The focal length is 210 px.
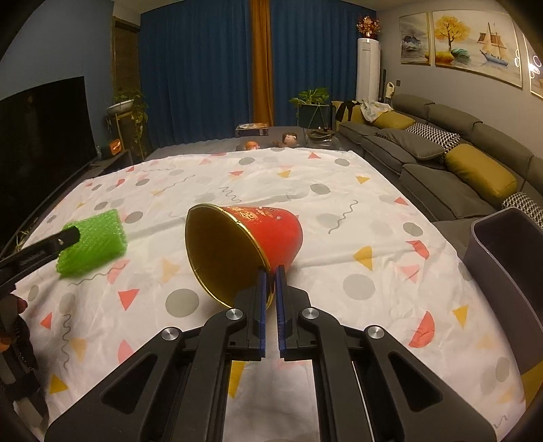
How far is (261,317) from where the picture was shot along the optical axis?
0.265 feet

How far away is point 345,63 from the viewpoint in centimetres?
239.3

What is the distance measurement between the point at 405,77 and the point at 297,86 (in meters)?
1.608

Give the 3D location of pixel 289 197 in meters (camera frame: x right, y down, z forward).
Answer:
(0.027, -0.036, 0.294)

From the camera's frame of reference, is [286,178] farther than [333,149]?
No

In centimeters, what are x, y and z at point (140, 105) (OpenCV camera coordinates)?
(-139.9, -125.5, 168.3)

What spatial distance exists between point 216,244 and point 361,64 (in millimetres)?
3415

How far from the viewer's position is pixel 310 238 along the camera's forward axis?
0.225 m

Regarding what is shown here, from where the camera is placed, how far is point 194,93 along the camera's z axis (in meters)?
2.488

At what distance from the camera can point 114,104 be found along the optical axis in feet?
4.905

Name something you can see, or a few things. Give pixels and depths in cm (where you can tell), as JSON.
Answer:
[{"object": "dark grey bin", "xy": [509, 269]}, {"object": "red paper cup", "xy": [244, 245]}, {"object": "grey sofa", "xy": [441, 170], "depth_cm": 116.5}]

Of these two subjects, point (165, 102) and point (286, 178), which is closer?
point (286, 178)

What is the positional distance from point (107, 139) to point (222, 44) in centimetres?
200.4

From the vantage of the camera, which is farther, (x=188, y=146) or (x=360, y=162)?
(x=188, y=146)

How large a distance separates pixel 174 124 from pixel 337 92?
2.556 meters

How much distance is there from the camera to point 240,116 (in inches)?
110.19

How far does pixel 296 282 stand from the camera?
7.03 inches

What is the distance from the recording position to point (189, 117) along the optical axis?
269.0 centimetres
